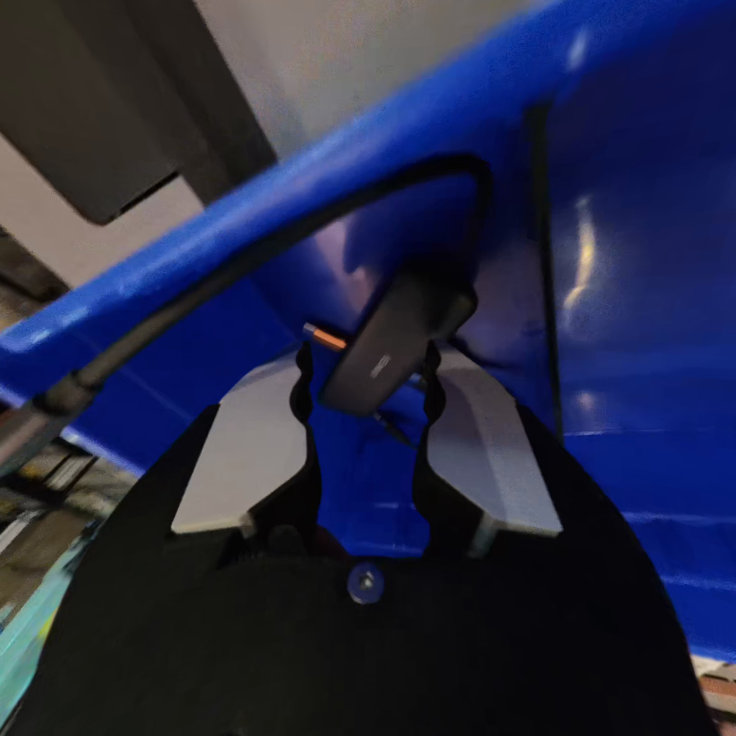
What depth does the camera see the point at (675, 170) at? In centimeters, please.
9.8 centimeters or so.

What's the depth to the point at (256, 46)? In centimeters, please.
Roughly 10.2 centimeters from the viewpoint.

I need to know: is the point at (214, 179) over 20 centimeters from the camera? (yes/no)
No

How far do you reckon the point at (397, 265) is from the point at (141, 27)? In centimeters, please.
Around 12.0 centimeters, point to point.

